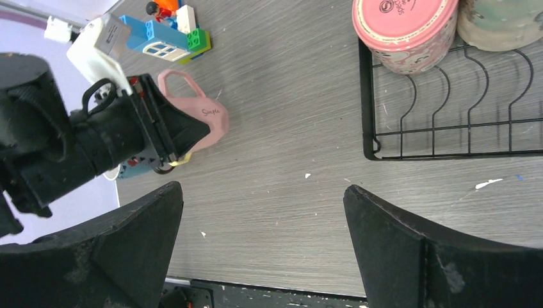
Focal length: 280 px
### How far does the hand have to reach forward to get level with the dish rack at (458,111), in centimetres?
17.2cm

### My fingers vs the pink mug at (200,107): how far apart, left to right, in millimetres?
90mm left

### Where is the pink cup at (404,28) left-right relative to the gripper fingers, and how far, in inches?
4.8in right

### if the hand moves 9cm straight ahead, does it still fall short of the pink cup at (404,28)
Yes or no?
Yes

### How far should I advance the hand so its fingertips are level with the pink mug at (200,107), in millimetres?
219mm

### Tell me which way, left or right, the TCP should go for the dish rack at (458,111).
Right

